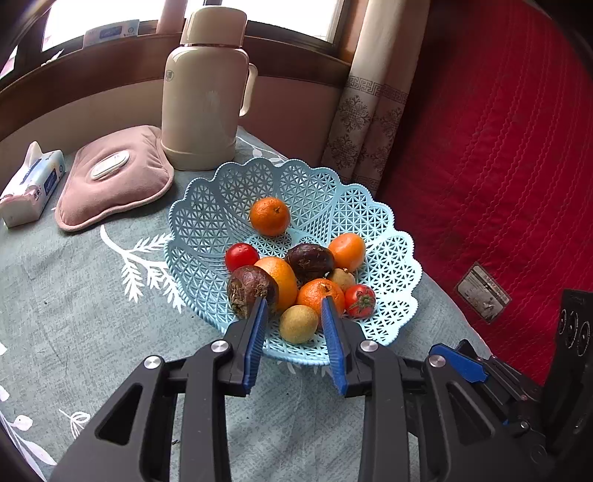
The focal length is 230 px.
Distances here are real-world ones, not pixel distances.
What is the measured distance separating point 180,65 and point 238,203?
0.202 meters

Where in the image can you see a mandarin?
(319, 295)

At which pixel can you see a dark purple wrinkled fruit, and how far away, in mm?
[248,289], 134 mm

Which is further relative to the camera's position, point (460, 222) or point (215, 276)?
point (460, 222)

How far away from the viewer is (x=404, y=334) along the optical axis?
188 mm

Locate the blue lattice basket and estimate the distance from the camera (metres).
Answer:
(193, 208), 0.184 metres

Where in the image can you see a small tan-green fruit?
(298,323)

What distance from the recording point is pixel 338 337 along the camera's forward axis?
86 millimetres

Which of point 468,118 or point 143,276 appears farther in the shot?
point 468,118

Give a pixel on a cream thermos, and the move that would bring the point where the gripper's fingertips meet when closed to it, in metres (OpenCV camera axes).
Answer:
(206, 93), offset (-0.113, -0.230, 0.099)

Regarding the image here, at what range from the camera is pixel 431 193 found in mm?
815

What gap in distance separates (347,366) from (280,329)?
0.079 metres

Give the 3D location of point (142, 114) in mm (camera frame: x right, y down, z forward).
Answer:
(-337, -290, 362)

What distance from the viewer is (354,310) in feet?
0.543

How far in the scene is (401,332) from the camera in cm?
18.9

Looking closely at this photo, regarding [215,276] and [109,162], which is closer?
[215,276]

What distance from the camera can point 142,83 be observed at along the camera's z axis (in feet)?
1.023

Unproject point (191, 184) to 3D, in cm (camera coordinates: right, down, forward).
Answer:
(-9.0, -5.3, 17.9)

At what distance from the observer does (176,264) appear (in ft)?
0.445

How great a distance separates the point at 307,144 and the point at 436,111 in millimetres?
573

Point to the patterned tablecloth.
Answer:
(93,315)

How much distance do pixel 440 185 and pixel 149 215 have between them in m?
0.968

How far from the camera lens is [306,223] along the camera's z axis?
0.851 feet
